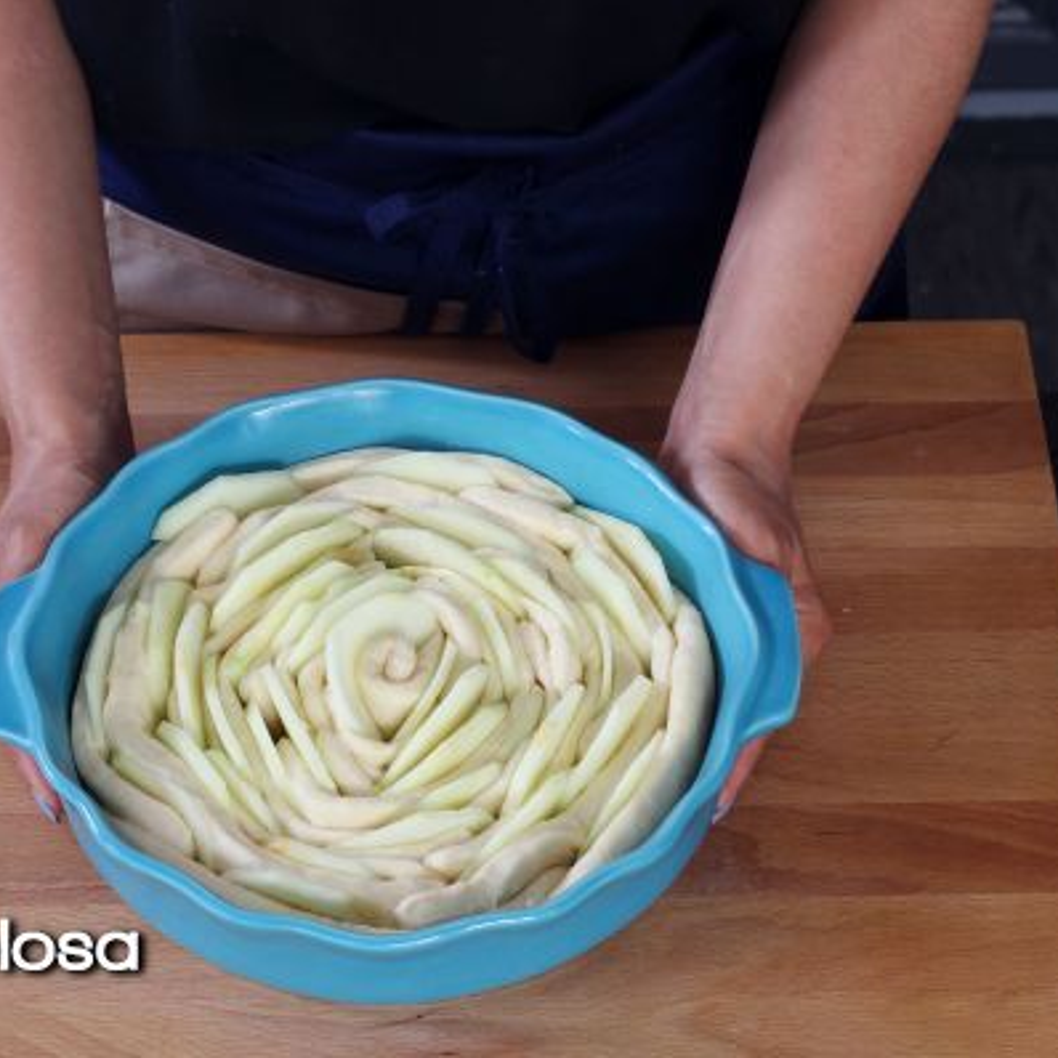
**Say how far the turquoise ceramic pie dish at 320,429 is from the apple slice spiral at 392,689.**
roughly 0.5 ft

**Say how far the dark navy apron at 493,206 is from pixel 572,291.**
roughly 0.2 ft

**Say how far pixel 461,179 is from pixel 14,171.**
roughly 0.7 ft

**Could you estimate how far the dark navy apron at 493,206 is from the camera?**
roughly 4.9 ft

**Estimate the distance between the camera and the apple slice spiral at 392,689.**
roughly 4.1 ft

